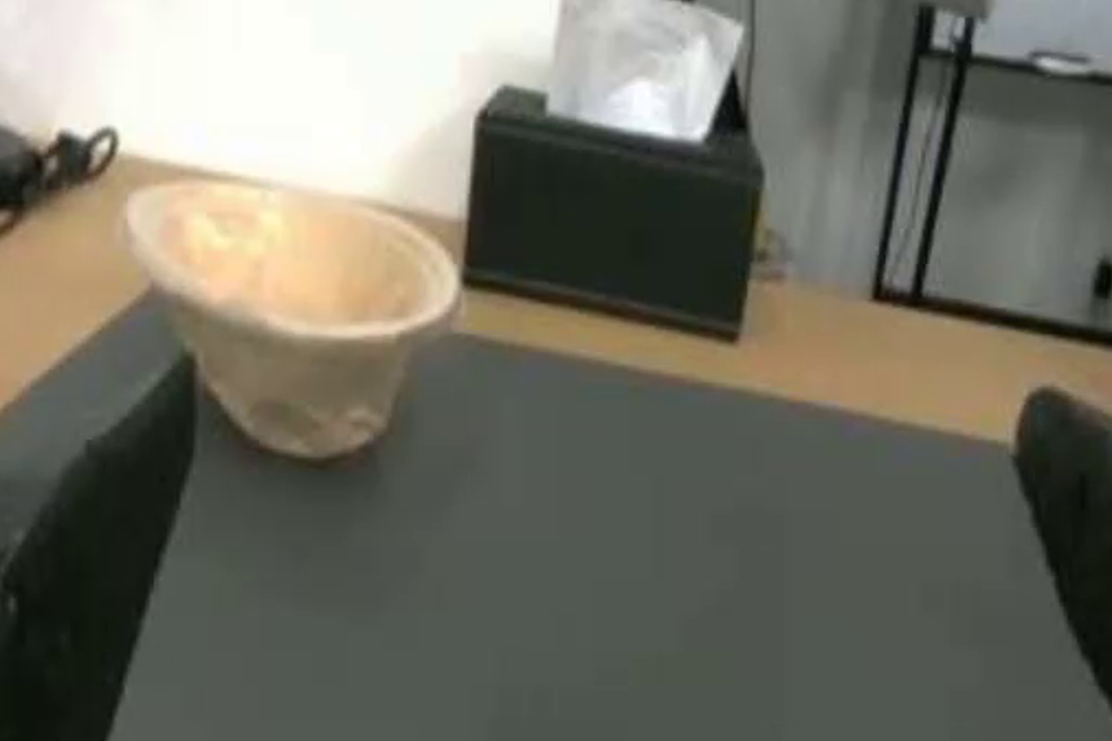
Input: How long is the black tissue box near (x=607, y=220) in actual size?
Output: From one end to the other, the black tissue box near (x=607, y=220) is roughly 19.8 cm.
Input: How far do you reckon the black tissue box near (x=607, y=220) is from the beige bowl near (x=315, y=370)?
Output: The estimated distance from the beige bowl near (x=315, y=370) to the black tissue box near (x=607, y=220) is 32.7 cm.
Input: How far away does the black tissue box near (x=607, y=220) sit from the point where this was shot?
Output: The distance between the lens and the black tissue box near (x=607, y=220) is 74.0 cm.
